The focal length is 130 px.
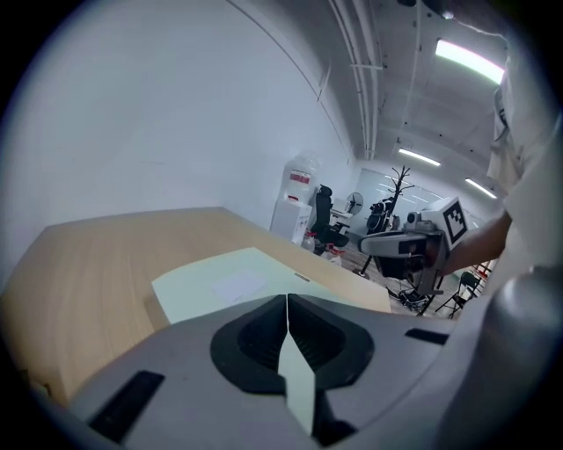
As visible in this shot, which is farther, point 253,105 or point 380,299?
point 253,105

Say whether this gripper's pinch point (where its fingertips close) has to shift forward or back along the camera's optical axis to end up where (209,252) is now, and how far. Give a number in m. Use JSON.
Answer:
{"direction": "forward", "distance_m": 0.256}

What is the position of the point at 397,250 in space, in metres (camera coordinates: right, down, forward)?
(0.170, 0.036, 0.162)

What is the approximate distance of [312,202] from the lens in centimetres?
204.3

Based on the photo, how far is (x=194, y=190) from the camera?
652mm

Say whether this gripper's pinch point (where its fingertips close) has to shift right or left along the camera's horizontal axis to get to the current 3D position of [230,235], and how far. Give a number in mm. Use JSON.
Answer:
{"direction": "left", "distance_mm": 220}

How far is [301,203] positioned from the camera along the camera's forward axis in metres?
1.301

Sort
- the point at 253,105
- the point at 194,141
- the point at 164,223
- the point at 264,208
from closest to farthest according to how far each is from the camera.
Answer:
the point at 164,223
the point at 194,141
the point at 253,105
the point at 264,208

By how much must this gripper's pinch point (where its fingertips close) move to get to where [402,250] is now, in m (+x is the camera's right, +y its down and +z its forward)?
(0.170, -0.017, 0.049)

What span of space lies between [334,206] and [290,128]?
1.886 m

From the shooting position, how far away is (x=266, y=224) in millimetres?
1324

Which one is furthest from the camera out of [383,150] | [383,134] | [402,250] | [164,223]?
[383,150]

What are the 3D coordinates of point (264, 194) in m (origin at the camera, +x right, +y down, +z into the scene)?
(-0.174, -0.280, 1.147)

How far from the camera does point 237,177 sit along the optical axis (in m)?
0.857

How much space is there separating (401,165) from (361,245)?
5107 millimetres

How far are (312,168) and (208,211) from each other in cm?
95.0

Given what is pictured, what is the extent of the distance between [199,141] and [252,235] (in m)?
0.580

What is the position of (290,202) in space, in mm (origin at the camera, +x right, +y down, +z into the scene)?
(64, -227, 1259)

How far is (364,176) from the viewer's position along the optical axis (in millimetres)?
3891

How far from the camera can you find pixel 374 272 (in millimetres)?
2074

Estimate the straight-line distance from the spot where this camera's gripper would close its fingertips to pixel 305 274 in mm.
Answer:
301

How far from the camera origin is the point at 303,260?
47.0 cm

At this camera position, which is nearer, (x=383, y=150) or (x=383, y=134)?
(x=383, y=134)

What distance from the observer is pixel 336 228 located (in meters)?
1.887

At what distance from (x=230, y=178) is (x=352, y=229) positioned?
14.699 feet

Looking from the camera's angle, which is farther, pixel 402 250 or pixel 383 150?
pixel 383 150

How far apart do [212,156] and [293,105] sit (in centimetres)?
90.7
